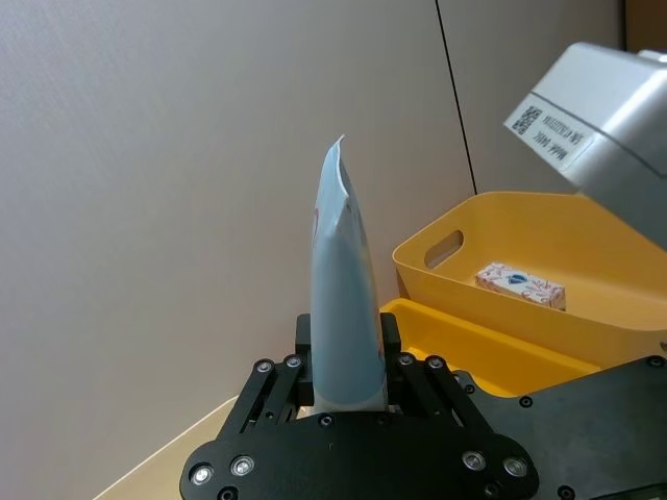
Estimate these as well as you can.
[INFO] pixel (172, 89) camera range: 0.341 meters
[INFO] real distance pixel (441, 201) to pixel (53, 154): 0.432 meters
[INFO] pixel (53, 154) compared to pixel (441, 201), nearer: Pixel (53, 154)
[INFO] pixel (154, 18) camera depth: 0.324 meters
